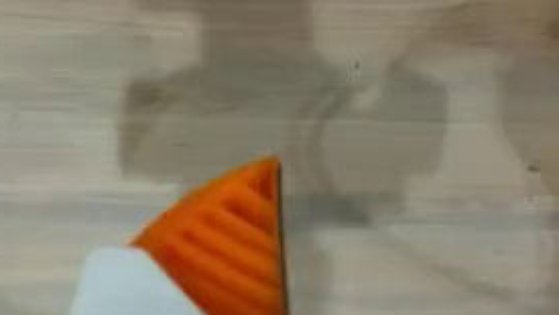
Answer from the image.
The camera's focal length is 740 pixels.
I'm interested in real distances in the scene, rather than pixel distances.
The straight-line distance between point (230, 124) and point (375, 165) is 9cm.
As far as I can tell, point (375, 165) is 44cm from the camera.
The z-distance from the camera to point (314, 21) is 42cm.
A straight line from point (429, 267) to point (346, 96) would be 12cm long.
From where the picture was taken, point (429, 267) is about 45cm away.
